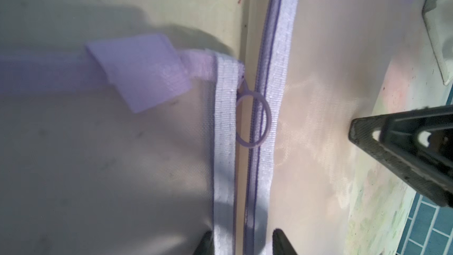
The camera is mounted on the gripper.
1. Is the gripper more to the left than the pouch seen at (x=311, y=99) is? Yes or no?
yes
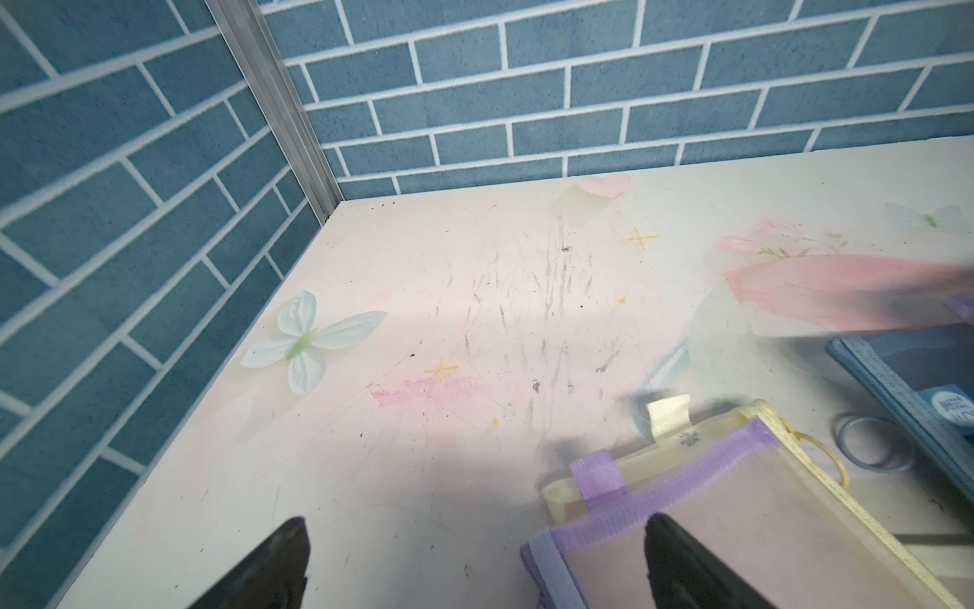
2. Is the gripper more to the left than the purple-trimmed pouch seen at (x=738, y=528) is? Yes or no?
yes
